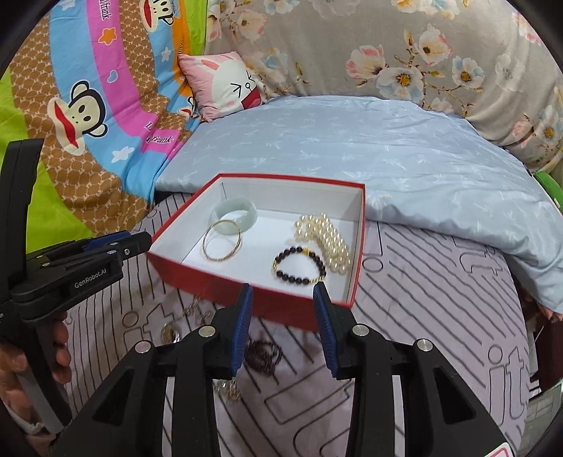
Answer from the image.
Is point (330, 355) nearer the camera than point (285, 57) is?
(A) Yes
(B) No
(A) Yes
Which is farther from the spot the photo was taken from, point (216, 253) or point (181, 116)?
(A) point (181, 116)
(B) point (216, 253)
(A) point (181, 116)
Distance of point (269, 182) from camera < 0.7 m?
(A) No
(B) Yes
(B) Yes
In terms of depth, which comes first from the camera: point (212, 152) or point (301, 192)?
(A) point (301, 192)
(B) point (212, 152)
(A) point (301, 192)
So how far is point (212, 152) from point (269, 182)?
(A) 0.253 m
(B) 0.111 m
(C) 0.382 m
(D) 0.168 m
(A) 0.253 m
